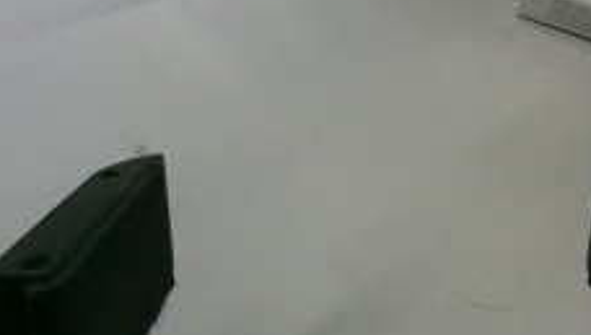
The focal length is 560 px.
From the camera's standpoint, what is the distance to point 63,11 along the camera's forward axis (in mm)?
232

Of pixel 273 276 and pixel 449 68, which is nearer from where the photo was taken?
pixel 273 276

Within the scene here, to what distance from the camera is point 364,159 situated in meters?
0.20

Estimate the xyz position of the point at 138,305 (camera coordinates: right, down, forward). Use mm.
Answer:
(-23, 20, 85)

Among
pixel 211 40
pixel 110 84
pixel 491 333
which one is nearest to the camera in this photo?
pixel 491 333

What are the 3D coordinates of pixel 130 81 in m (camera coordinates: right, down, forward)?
(-0.060, -0.032, 0.210)

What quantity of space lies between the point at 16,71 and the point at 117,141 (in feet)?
0.17

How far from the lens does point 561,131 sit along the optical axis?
0.22 meters

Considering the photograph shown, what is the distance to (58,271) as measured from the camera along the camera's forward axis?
65 mm

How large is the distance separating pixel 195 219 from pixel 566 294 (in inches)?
4.63

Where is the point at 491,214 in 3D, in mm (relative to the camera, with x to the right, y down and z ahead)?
(68, 16, 190)

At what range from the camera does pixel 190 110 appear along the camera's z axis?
204 mm

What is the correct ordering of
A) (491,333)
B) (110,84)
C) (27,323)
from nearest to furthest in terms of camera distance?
(27,323)
(491,333)
(110,84)

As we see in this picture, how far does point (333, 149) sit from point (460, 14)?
0.399 ft

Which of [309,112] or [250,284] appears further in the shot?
[309,112]

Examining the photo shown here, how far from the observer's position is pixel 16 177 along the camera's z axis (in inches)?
6.89

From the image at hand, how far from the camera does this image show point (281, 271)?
6.51 inches

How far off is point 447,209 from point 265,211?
6.2cm

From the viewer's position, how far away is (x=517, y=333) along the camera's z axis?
0.529ft

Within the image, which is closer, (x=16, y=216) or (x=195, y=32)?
(x=16, y=216)

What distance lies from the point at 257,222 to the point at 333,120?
55 millimetres

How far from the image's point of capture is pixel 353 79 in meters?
0.23

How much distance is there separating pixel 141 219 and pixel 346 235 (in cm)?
10.1
